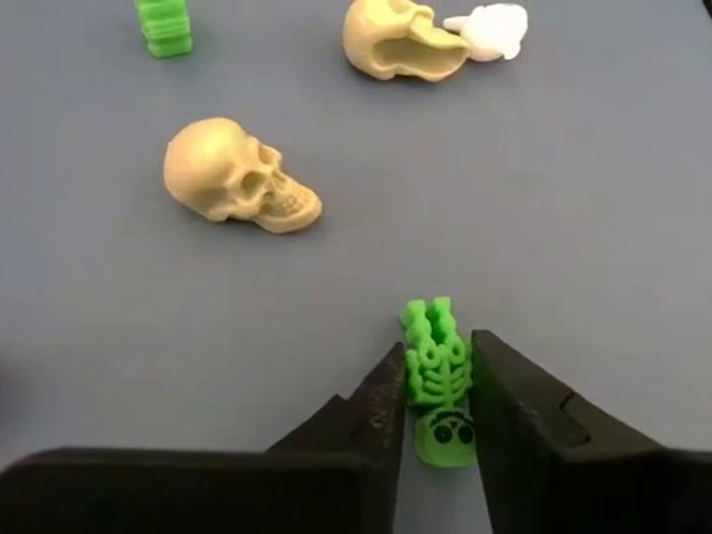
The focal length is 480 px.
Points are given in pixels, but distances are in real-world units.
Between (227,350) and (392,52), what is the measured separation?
0.09 meters

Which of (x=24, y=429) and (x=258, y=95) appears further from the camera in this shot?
(x=258, y=95)

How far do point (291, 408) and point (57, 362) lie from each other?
0.05m

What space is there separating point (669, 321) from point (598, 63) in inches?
3.49

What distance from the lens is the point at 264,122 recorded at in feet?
0.42

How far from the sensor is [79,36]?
0.424ft

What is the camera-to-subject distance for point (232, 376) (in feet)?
0.34

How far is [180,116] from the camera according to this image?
12.5 cm

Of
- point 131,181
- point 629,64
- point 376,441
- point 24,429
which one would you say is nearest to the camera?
point 376,441

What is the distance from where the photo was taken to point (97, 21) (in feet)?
0.43

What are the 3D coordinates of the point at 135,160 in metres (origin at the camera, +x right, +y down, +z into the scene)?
(-0.054, -0.026, 0.119)

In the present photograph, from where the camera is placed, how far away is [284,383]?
106mm

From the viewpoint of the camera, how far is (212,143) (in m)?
0.10

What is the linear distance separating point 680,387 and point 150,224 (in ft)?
0.46

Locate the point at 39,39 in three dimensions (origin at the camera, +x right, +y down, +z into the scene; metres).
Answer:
(-0.082, -0.059, 0.127)

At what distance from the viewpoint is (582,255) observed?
0.13m

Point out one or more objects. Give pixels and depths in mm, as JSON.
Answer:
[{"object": "green skeleton", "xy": [435, 389], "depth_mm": 95}, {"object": "cream skull", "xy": [236, 175], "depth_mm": 101}]

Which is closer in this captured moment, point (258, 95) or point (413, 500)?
point (413, 500)
